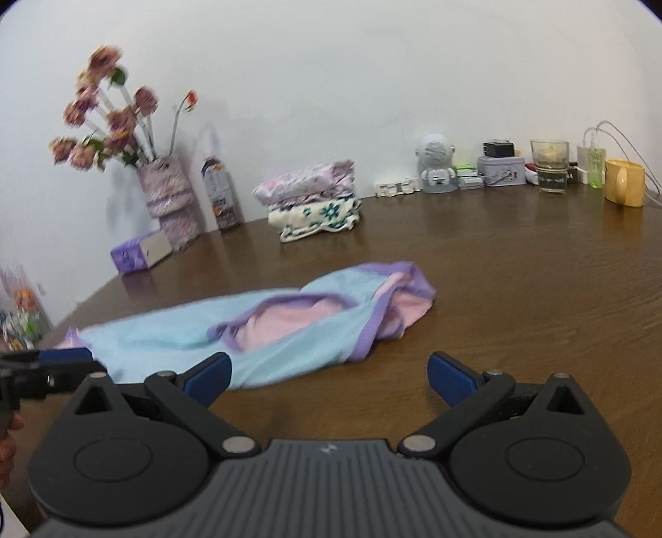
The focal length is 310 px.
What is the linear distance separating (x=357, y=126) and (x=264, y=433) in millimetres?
675

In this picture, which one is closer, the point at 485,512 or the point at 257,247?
the point at 485,512

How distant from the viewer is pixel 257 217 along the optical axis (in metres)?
0.804

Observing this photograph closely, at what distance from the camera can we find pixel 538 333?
203 mm

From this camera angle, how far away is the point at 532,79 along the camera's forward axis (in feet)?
1.698

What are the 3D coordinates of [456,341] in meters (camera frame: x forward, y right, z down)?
(0.226, 0.099, 0.049)

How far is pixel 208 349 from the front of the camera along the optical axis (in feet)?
0.899

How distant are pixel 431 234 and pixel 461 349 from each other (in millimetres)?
251

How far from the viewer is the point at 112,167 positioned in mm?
800

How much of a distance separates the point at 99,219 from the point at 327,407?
45.20 inches

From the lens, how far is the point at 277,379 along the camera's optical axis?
0.233 meters

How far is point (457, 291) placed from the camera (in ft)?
0.940

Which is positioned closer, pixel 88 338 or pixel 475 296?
pixel 475 296

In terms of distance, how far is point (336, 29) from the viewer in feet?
1.817

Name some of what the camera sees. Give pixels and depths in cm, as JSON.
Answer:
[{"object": "purple tissue box", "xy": [139, 253], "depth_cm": 61.6}]

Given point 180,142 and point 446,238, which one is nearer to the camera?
point 446,238

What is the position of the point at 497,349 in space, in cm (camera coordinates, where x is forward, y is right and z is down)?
(20.5, 12.6, 5.2)

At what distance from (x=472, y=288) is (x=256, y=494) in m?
0.287
